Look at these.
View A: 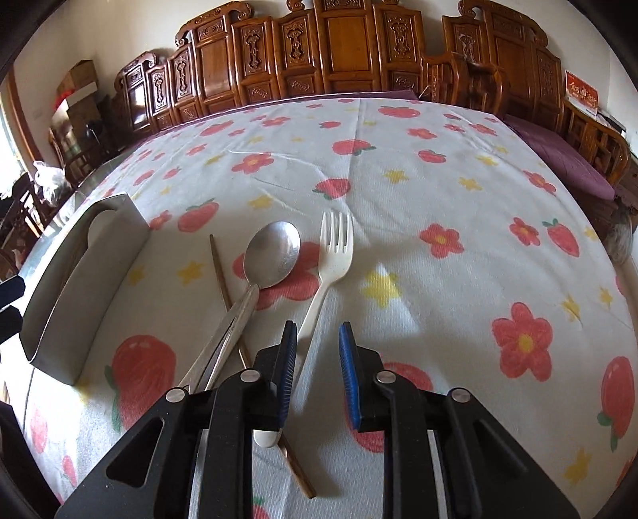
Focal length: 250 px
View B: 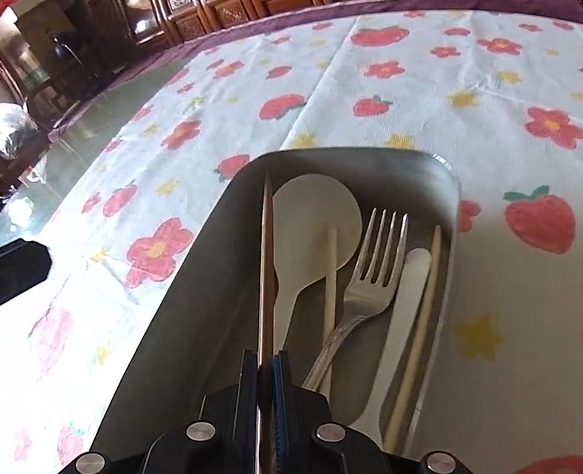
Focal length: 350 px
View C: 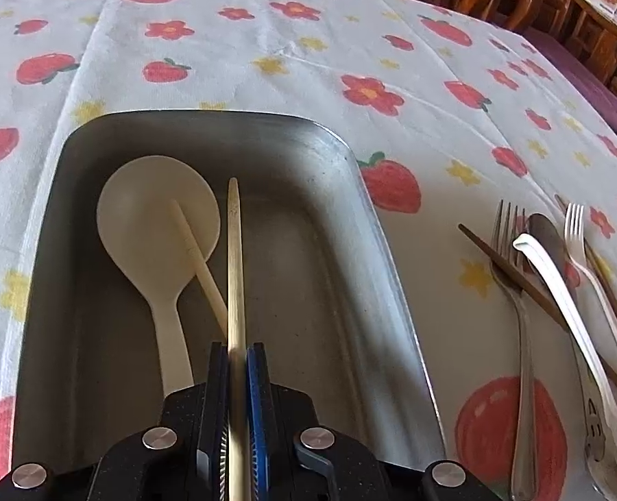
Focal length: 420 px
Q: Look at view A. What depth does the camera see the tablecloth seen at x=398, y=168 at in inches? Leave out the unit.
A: 9.3
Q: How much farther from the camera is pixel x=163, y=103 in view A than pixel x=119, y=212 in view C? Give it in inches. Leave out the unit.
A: 34.9
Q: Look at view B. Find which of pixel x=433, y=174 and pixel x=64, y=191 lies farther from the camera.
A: pixel x=64, y=191
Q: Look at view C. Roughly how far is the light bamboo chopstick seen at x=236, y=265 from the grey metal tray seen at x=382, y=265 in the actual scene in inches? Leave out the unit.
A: 2.0
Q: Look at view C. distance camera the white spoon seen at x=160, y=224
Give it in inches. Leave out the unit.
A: 6.8
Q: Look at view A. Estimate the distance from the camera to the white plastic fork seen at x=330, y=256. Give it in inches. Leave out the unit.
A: 6.6
